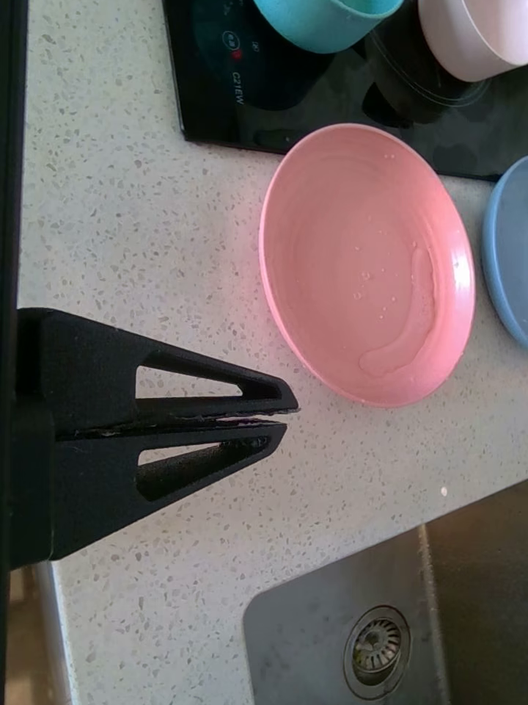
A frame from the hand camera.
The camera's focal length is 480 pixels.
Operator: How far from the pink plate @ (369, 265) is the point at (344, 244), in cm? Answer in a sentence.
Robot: The pink plate @ (369, 265) lies at a distance from the point at (344, 244) of about 2.8 cm.
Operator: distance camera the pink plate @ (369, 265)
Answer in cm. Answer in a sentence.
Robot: The pink plate @ (369, 265) has a depth from the camera of 37.3 cm.
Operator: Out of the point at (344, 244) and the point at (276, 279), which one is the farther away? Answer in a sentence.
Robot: Between the point at (344, 244) and the point at (276, 279), the greater distance from the camera belongs to the point at (344, 244).
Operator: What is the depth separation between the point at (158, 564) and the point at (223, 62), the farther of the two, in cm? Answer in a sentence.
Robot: The distance from the camera to the point at (223, 62) exceeds that to the point at (158, 564) by 5.6 cm.
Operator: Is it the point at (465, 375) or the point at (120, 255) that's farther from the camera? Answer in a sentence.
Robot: Comparing the point at (465, 375) with the point at (120, 255), the object at greater depth is the point at (465, 375).
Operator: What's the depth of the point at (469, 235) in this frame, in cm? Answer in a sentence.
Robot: From where the picture was taken, the point at (469, 235) is about 44.3 cm away.
